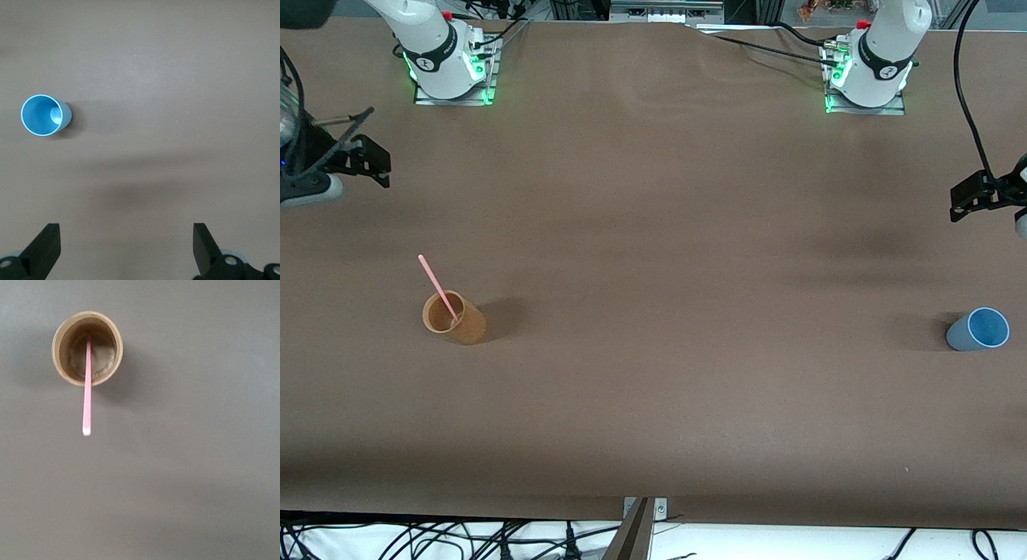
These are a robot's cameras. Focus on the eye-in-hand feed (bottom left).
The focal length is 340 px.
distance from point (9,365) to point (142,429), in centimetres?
The distance is about 22.5 centimetres.
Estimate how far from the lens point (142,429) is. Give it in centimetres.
53.0 centimetres.
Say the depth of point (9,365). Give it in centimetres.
I'd estimate 49.9 centimetres.
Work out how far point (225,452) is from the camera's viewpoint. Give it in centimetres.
I'd say 54.7 centimetres.
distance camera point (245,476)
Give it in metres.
I'd say 0.555 metres.
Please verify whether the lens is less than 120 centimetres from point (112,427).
Yes.
